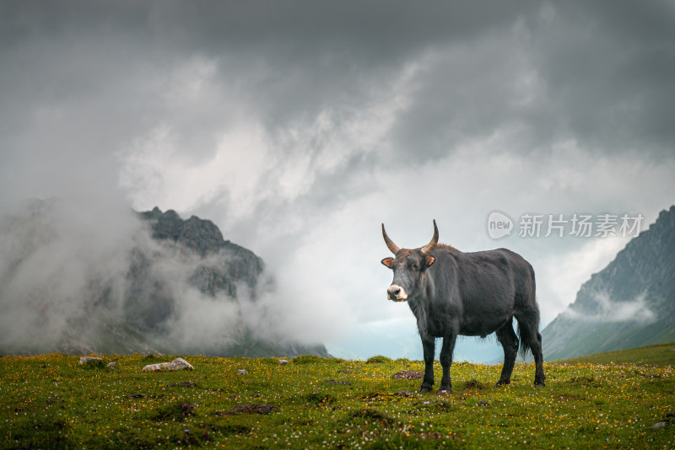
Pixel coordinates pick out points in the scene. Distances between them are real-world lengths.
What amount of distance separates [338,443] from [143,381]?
498 inches

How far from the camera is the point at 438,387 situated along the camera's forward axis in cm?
1886

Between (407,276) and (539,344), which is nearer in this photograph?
(407,276)

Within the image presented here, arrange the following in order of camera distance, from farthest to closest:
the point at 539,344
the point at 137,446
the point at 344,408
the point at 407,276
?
the point at 539,344 → the point at 407,276 → the point at 344,408 → the point at 137,446

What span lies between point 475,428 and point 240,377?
39.3 feet

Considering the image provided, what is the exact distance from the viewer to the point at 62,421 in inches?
517

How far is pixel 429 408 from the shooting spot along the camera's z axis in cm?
1403

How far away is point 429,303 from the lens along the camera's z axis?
57.7ft

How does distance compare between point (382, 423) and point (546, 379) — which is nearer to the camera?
point (382, 423)

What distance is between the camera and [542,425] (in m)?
12.8

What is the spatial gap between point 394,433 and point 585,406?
851cm

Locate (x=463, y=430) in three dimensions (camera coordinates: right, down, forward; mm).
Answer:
(3294, 5365, 11938)

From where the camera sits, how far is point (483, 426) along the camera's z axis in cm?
1222

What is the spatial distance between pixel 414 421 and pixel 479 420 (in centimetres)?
223

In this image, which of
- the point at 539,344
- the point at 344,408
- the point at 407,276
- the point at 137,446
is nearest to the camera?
the point at 137,446

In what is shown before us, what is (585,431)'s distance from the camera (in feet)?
41.0

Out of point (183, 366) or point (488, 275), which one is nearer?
point (488, 275)

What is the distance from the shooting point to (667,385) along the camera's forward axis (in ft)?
61.4

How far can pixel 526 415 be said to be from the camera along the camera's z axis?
13.9 m

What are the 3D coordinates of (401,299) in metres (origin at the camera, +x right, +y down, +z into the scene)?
(2.19, 2.57, 15.74)

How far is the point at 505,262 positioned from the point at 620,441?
927 cm

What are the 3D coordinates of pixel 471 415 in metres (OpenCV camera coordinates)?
(3.93, 5.59, 13.43)

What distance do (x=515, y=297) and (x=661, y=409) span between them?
6.51m
